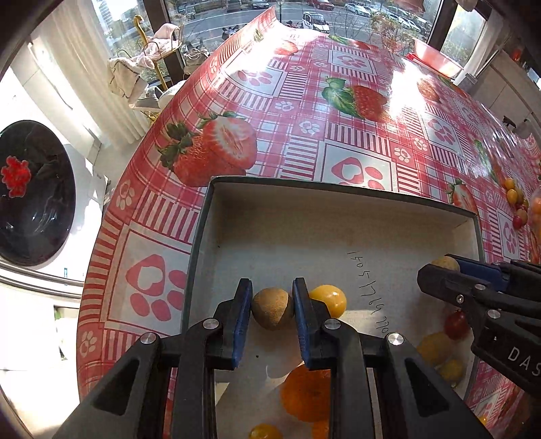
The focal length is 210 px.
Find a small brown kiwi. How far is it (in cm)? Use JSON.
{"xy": [271, 304], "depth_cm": 10.7}
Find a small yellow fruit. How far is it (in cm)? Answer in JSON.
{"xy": [333, 296], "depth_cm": 11.1}
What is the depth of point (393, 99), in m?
0.202
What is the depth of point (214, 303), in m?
0.126
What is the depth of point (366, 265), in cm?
13.1
